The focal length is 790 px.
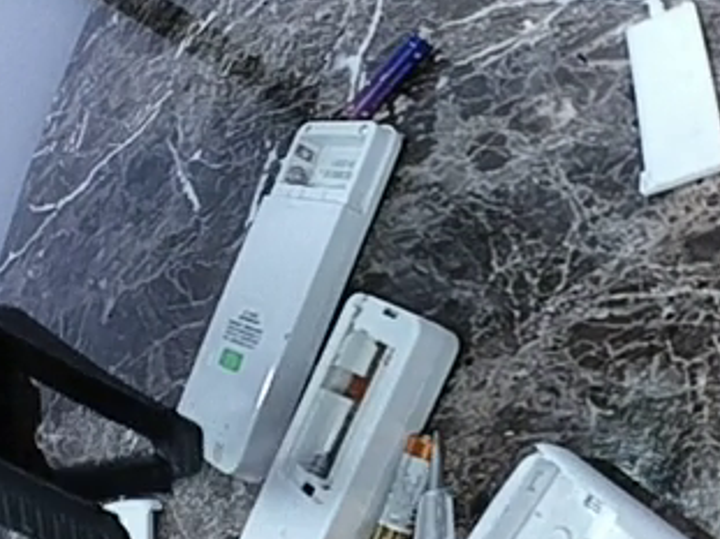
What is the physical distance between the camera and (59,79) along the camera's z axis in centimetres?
78.7

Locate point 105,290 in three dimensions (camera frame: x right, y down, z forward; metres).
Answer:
(-0.148, 0.011, 0.446)

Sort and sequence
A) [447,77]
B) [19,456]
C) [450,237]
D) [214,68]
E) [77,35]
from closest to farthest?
[19,456]
[450,237]
[447,77]
[214,68]
[77,35]

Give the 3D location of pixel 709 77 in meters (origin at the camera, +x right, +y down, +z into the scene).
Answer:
(0.095, -0.054, 0.199)

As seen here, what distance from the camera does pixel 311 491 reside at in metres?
0.23

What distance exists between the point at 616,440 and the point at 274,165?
0.22 m

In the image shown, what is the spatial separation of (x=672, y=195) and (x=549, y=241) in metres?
0.04

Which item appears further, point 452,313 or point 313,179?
point 313,179

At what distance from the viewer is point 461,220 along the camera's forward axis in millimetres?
252

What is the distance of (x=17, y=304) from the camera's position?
22.57 inches

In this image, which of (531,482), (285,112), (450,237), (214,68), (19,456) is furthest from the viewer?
(214,68)

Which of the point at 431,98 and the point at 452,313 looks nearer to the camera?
the point at 452,313

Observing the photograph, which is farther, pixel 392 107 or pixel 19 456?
pixel 392 107

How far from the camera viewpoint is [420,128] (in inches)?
11.22

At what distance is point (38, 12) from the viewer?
79.3 cm

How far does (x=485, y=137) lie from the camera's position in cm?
25.8

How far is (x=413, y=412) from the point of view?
22.2 centimetres

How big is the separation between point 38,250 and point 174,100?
7.43 inches

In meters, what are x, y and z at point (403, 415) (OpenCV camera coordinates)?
(0.012, 0.041, 0.220)

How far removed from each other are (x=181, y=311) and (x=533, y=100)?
7.75 inches

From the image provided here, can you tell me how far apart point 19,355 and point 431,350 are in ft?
0.39

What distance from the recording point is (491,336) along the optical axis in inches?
8.83

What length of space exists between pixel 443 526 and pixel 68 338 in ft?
1.28
